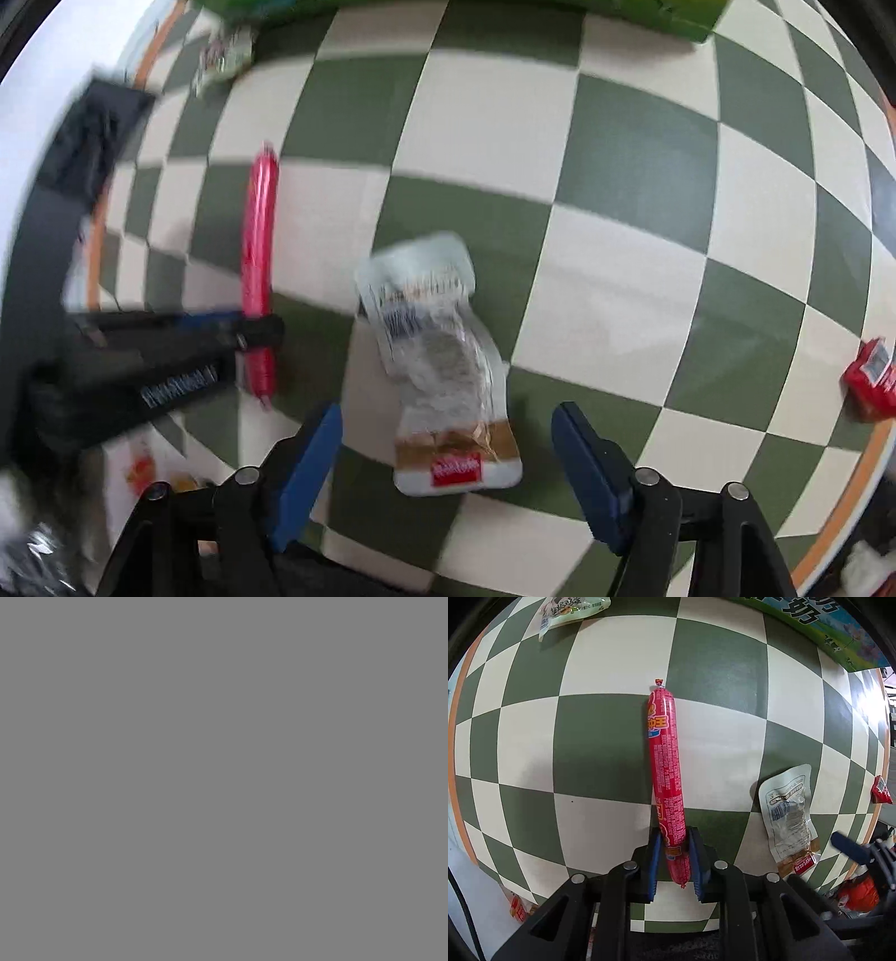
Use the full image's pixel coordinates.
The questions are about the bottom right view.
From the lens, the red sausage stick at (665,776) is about 4 inches away.
